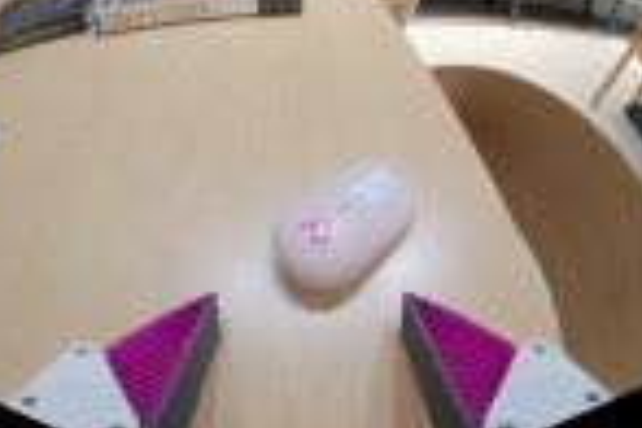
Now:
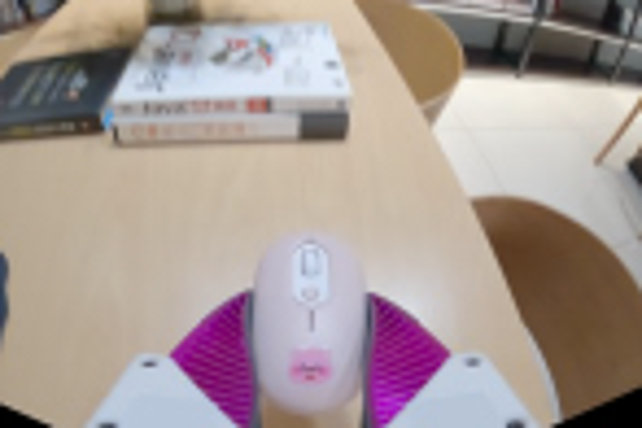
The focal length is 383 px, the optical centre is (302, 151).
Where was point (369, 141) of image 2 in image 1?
[324, 16]
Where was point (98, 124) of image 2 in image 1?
[83, 23]
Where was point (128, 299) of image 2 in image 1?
[91, 137]
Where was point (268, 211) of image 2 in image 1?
[224, 64]
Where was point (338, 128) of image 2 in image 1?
[294, 4]
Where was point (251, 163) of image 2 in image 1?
[213, 34]
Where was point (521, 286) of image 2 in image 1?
[495, 164]
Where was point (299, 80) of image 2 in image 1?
out of view
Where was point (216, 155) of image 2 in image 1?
[183, 31]
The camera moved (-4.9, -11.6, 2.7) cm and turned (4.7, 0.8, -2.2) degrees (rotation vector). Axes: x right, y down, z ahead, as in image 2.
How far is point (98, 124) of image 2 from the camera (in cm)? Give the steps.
Match in image 1: (83, 23)
Lens distortion: too large to triangulate
Depth by eye: about 41.3 cm
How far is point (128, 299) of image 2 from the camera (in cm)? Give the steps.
Match in image 1: (91, 137)
Lens distortion: too large to triangulate
Depth by eye: about 27.3 cm
